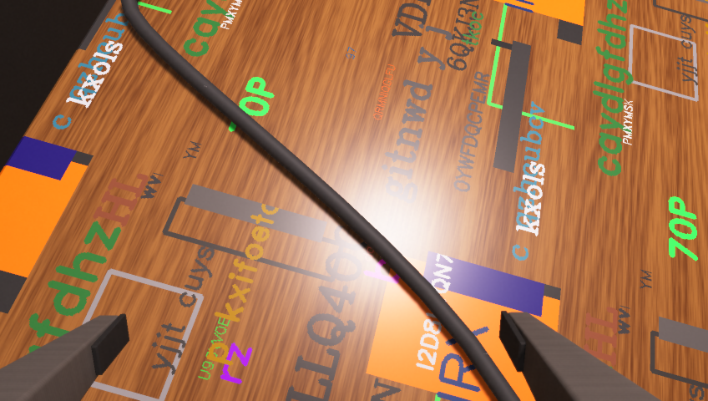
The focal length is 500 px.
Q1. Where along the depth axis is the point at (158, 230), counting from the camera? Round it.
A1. 18cm

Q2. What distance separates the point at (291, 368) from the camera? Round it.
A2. 17cm

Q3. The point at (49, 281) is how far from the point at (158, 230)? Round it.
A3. 4cm

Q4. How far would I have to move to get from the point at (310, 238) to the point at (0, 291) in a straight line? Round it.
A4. 11cm

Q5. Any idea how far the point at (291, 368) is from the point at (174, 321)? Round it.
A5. 4cm

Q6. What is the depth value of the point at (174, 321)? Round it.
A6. 17cm

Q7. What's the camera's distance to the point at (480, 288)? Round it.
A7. 19cm

